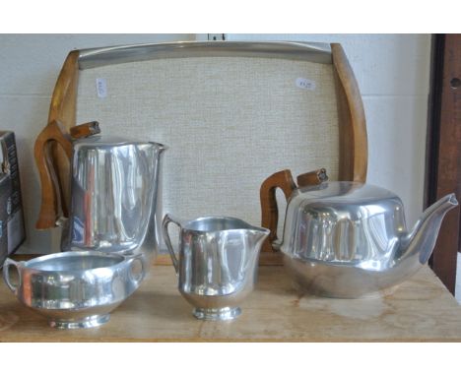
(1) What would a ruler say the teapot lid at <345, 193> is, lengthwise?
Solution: 0.14 m
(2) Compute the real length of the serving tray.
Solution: 0.47 m
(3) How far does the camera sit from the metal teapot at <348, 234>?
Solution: 1.25 m
